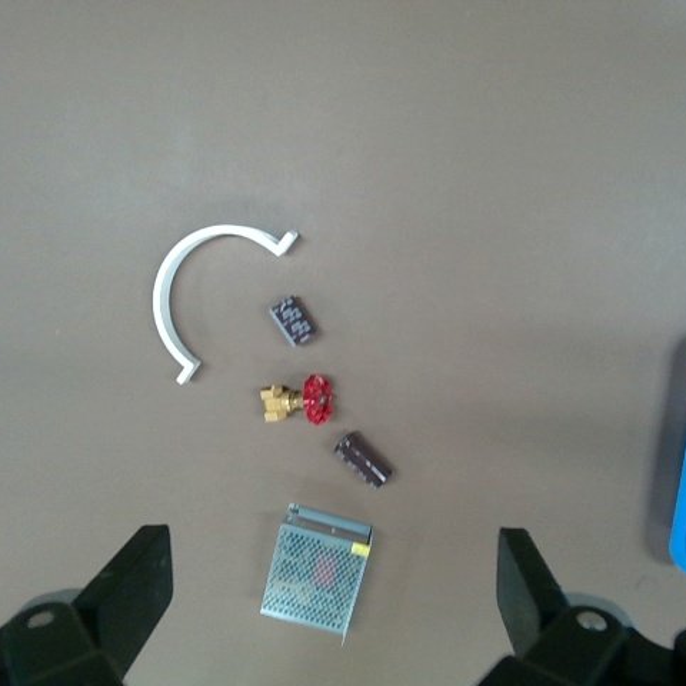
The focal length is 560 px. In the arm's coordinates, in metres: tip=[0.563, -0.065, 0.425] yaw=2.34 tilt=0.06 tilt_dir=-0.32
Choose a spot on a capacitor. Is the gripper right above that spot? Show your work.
Capacitor: at (365, 456)
Going straight down, the gripper lands at: (380, 360)
Error right in the picture ≈ -0.017 m
Error up in the picture ≈ -0.100 m
Picture right, in the arm's axes = (cos(yaw), sin(yaw)) = (cos(2.34), sin(2.34)) = (-0.696, 0.718)
Picture up, in the arm's axes = (-sin(yaw), cos(yaw)) = (-0.718, -0.696)
Move = error right × picture right + error up × picture up = -0.017 × (-0.696, 0.718) + (-0.100) × (-0.718, -0.696) = (0.084, 0.057) m
Target = tip + move = (0.563, -0.065) + (0.084, 0.057) = (0.647, -0.008) m
Distance to move = √(0.084² + 0.057²) = 0.102 m
Lined up (within 0.02 m)? 0.102 ≥ 0.02, so no
